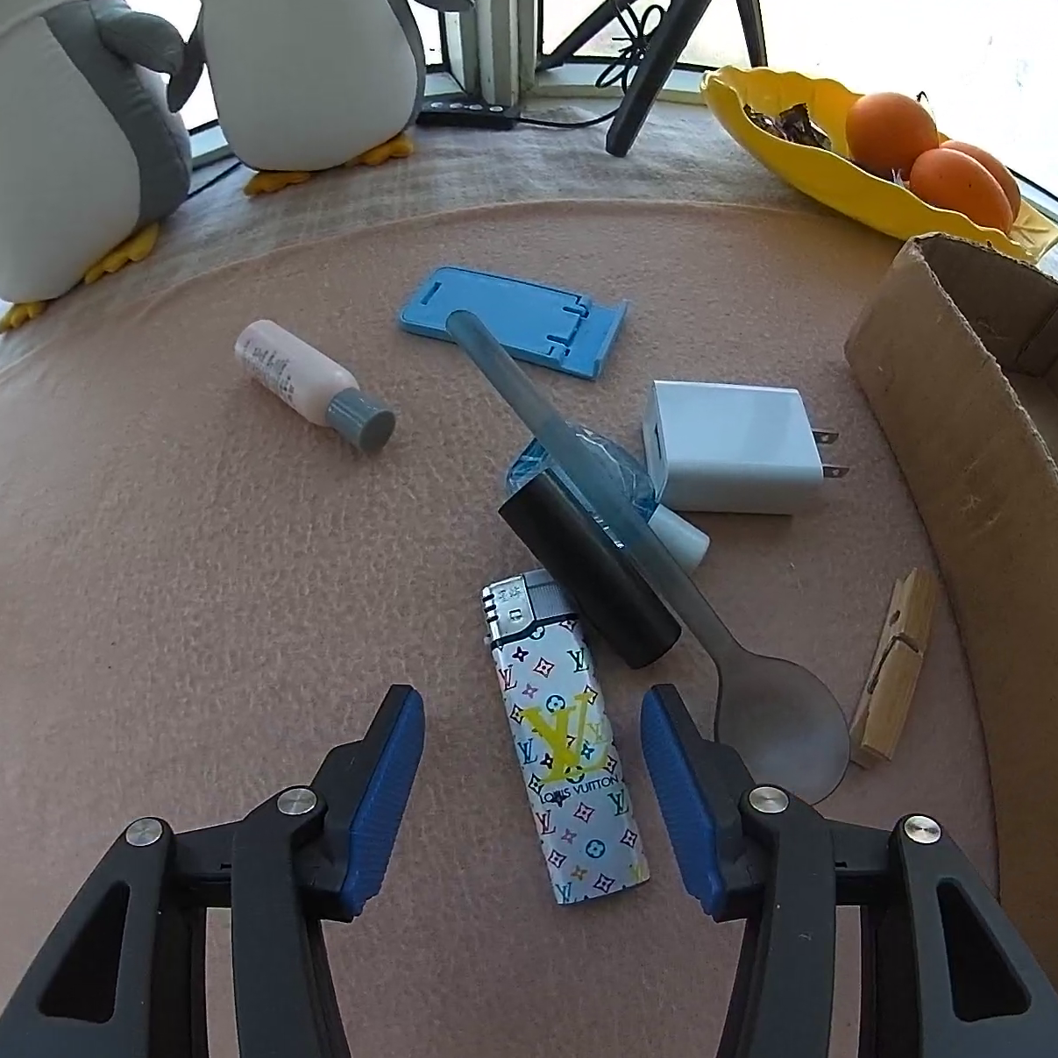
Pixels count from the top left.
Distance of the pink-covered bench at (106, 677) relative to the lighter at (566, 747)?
about 14.2 centimetres
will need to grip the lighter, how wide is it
about 2.2 centimetres
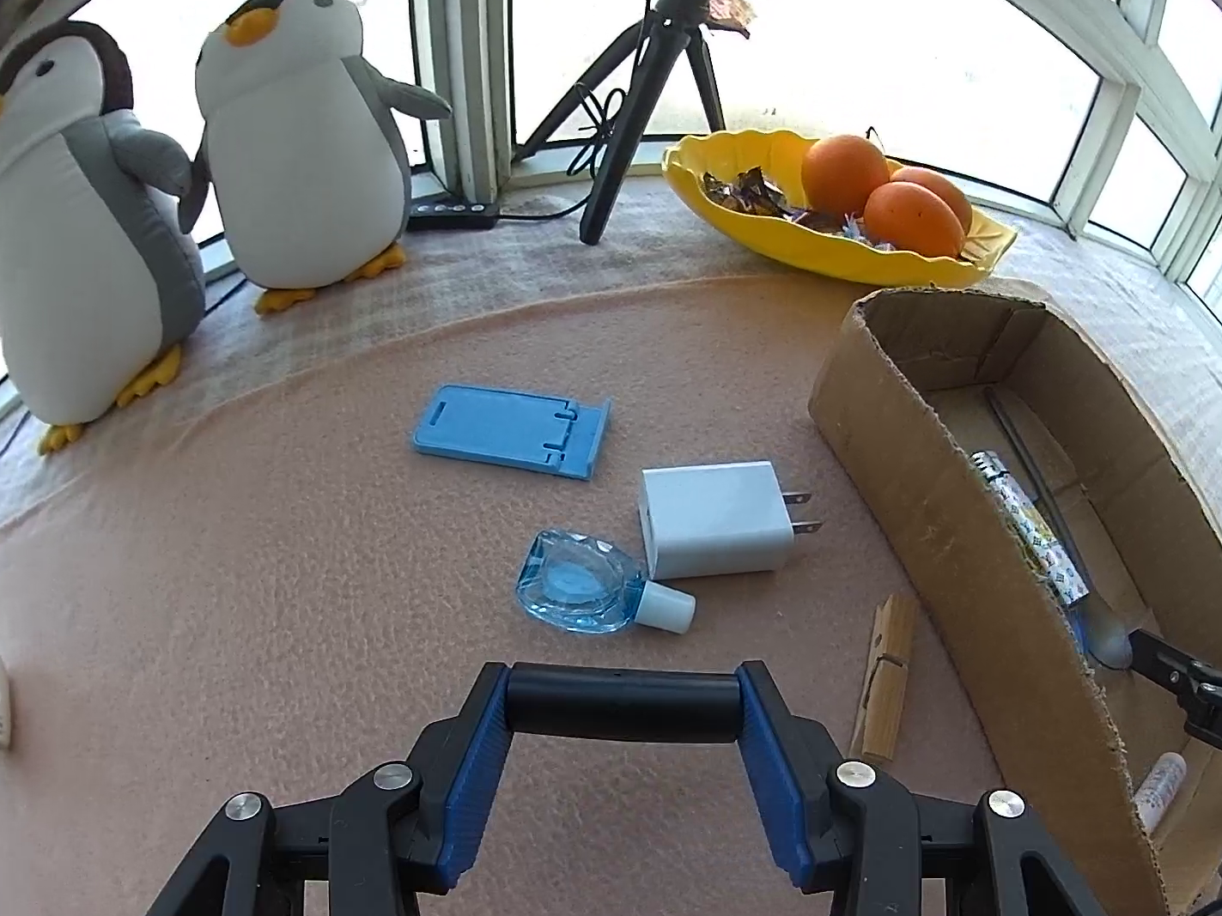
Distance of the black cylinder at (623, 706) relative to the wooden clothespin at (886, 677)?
about 9.5 centimetres
